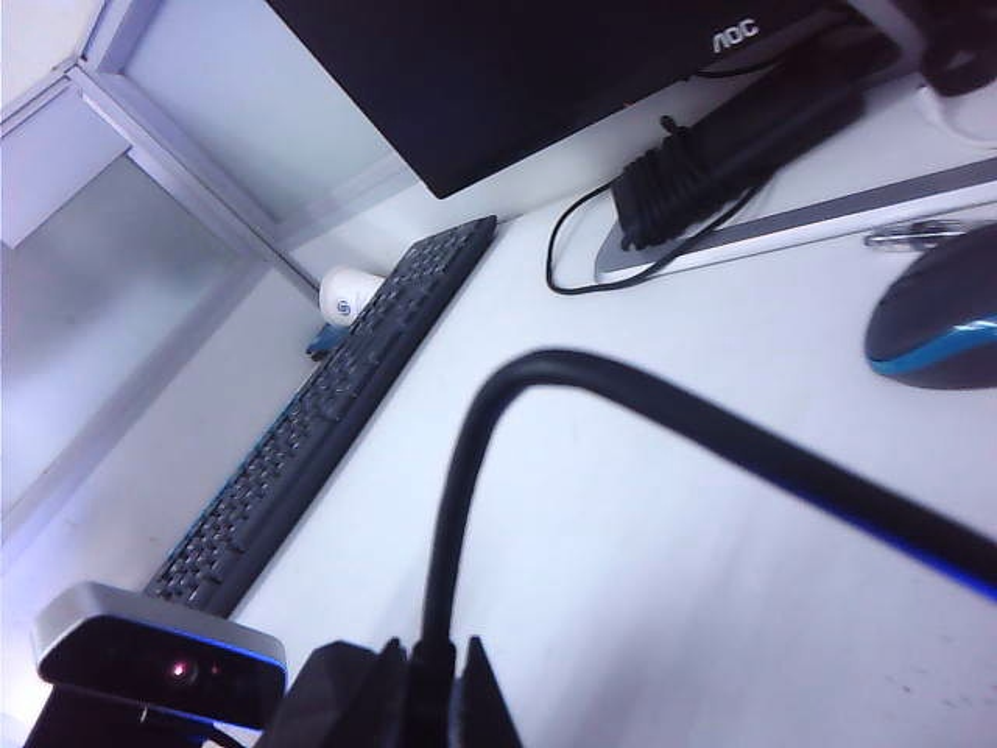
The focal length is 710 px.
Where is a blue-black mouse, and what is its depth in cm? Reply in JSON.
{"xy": [932, 326], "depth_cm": 23.4}
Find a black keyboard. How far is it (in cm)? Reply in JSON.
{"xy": [206, 575], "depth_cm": 50.2}
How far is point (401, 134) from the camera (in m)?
0.515
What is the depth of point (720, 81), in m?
0.459
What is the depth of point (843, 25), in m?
0.400
